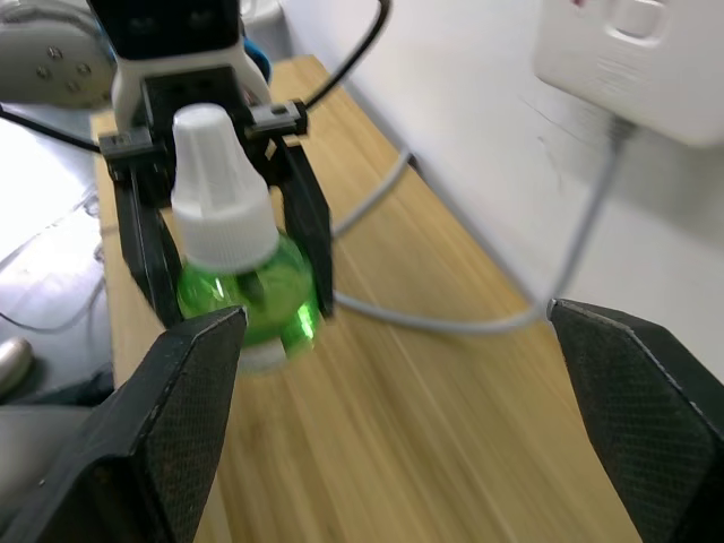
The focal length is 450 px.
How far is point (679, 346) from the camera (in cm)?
7.2
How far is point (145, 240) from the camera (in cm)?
14.8
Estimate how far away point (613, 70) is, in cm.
16.5
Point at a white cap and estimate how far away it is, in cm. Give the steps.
Position in the image: (220, 197)
Opposite edges: (196, 105), (238, 272)
Size in the image = sqrt((238 - 196)^2 + (272 - 105)^2) = 172 px
Actual size ≈ 4.7 cm
Depth = focal length * actual size / size in the image = 450 * 4.7 / 172 = 12.3 cm
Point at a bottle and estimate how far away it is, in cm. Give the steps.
Position in the image: (242, 263)
Opposite edges: (176, 162), (286, 361)
Size in the image = sqrt((286 - 176)^2 + (361 - 162)^2) = 227 px
Actual size ≈ 7.0 cm
Depth = focal length * actual size / size in the image = 450 * 7.0 / 227 = 13.9 cm
